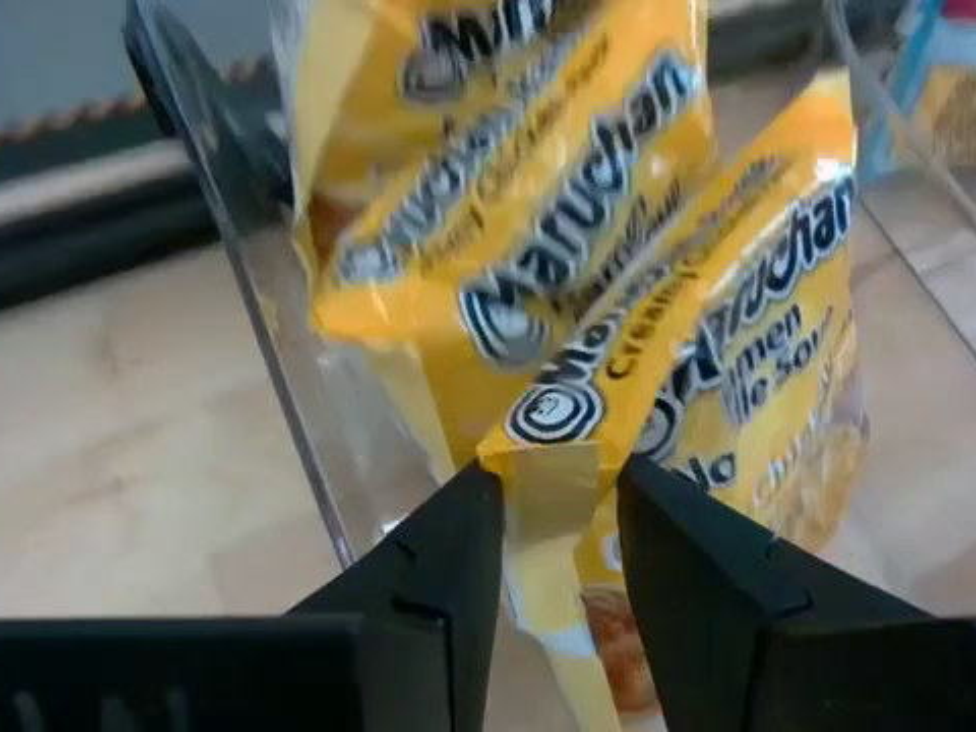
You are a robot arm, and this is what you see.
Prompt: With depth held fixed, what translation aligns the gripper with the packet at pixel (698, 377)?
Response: Roughly 25 millimeters to the right and 15 millimeters up.

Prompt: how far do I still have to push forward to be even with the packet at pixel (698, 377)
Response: Estimated 13 millimeters.

